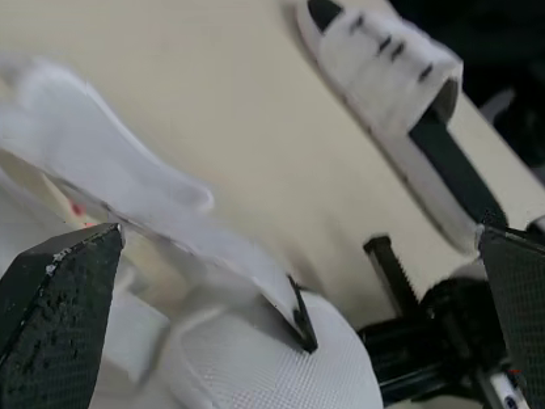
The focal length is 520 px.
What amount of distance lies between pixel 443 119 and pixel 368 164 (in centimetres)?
11.4

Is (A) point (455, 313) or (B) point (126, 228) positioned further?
(A) point (455, 313)

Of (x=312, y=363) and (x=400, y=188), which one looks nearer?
(x=312, y=363)

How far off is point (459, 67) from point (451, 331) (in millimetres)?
256

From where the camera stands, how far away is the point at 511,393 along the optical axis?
207 mm

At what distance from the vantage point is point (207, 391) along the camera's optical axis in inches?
4.55

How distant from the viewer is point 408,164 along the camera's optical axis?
1.335 ft

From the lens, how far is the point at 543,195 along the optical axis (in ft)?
2.129

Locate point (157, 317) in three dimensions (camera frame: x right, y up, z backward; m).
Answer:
(-0.030, -0.030, -0.135)

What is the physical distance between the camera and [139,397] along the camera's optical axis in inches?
4.61

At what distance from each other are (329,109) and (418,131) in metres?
0.075

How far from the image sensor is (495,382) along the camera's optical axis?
0.207m

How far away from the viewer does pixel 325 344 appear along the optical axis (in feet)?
0.496

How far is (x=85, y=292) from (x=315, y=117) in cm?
30.7

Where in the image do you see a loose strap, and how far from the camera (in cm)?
(109,136), 16.9 cm

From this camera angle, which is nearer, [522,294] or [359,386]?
[522,294]

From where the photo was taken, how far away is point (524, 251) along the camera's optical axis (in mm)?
87

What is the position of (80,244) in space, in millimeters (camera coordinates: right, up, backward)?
(-31, -6, -82)
